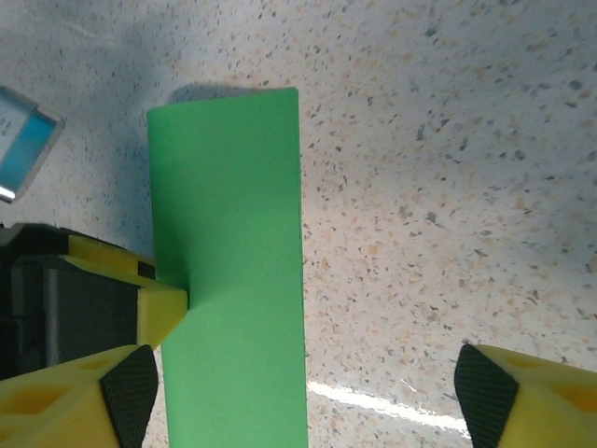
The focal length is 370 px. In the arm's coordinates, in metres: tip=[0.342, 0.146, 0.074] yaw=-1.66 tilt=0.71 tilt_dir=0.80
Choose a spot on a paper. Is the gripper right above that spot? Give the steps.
Paper: pixel (229, 234)
Going straight down, the gripper lands at: (394, 307)
Error right in the picture ≈ -0.086 m
Error up in the picture ≈ 0.027 m
Picture right, in the arm's axes = (cos(yaw), sin(yaw)) = (cos(-1.66), sin(-1.66)) = (-0.089, -0.996)
Picture up, in the arm's axes = (-sin(yaw), cos(yaw)) = (0.996, -0.089)
Move = error right · picture right + error up · picture up = -0.086 · (-0.089, -0.996) + 0.027 · (0.996, -0.089) = (0.035, 0.083) m
Target = tip + move = (0.342, 0.146) + (0.035, 0.083) = (0.377, 0.229) m
Distance to move = √(0.035² + 0.083²) = 0.090 m
Lined up (within 0.02 m)? 0.090 ≥ 0.02, so no
